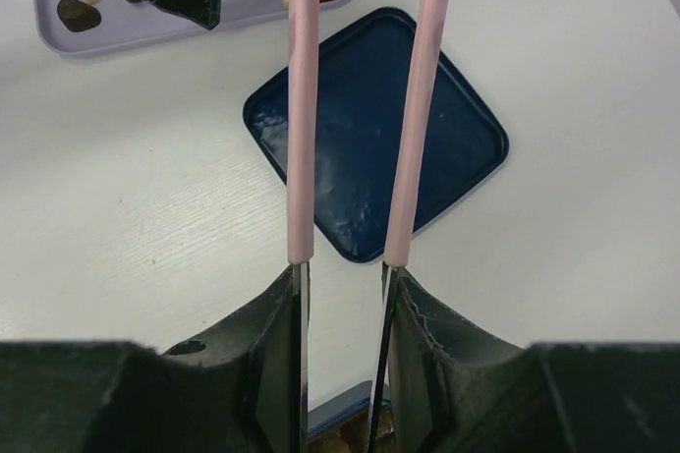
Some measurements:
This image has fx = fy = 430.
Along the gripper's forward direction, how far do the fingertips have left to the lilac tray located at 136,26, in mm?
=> 314 mm.
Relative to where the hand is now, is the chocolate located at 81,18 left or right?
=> Left.
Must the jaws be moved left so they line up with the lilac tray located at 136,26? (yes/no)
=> Yes.
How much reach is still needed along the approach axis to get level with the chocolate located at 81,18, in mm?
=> 311 mm.
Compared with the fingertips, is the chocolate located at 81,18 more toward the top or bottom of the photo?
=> Top.
